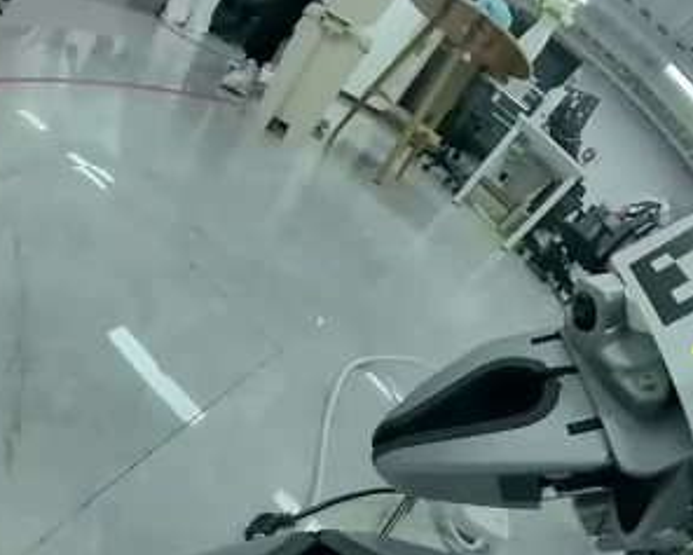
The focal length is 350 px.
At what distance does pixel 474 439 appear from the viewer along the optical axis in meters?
0.136

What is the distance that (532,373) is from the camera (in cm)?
16.1

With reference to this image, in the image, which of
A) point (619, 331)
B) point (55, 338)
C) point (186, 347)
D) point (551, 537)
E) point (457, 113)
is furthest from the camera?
point (457, 113)

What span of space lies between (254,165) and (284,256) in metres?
0.350

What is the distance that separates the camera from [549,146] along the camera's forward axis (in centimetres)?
225.4

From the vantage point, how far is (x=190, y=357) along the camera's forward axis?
0.306 metres

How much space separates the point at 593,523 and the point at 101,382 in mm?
340

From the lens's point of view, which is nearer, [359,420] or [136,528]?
[136,528]

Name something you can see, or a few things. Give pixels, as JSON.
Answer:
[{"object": "cable", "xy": [289, 521]}]

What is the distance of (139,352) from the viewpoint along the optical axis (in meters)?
0.275

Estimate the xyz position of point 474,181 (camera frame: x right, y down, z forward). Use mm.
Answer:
(906, -702, 2548)

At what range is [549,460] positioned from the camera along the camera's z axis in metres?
0.112

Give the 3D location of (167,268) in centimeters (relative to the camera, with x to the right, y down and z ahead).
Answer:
(-20.3, -1.7, 38.0)

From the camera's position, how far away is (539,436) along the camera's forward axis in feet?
0.405

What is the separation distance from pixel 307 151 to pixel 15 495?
1.179 meters

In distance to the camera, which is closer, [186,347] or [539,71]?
[186,347]

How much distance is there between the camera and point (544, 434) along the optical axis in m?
0.123

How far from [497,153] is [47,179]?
258.2cm
